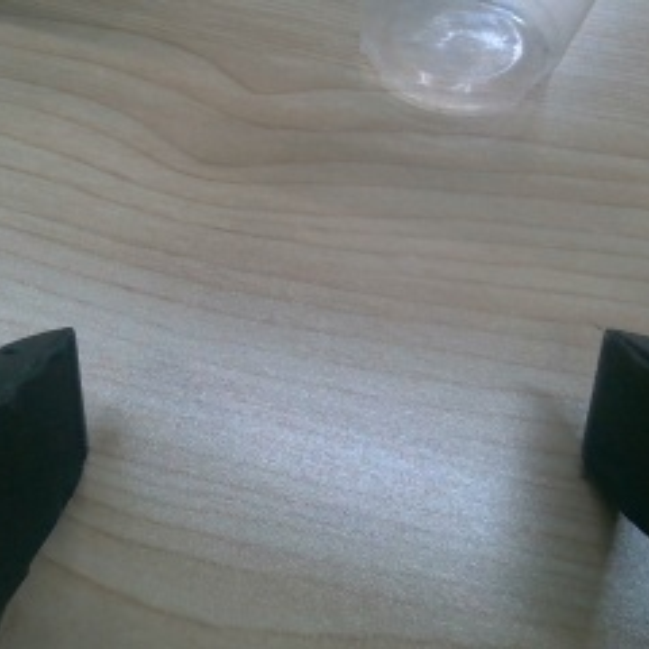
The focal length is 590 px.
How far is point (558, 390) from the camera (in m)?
0.107
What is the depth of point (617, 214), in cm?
12.5
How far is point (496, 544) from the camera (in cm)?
9.5
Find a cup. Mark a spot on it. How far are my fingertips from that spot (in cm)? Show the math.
Where the fingertips would meet: at (329, 358), depth ≈ 11.2 cm
Cup: at (461, 55), depth ≈ 14.7 cm
Forward = object depth − fingertip depth = 14.7 − 11.2 = 3.5 cm
Right of the fingertips ≈ 3.6 cm
Down from the fingertips ≈ -7.4 cm
Total distance = √(forward² + right² + down²) = √(3.5² + 3.6² + (-7.4)²) = 8.9 cm
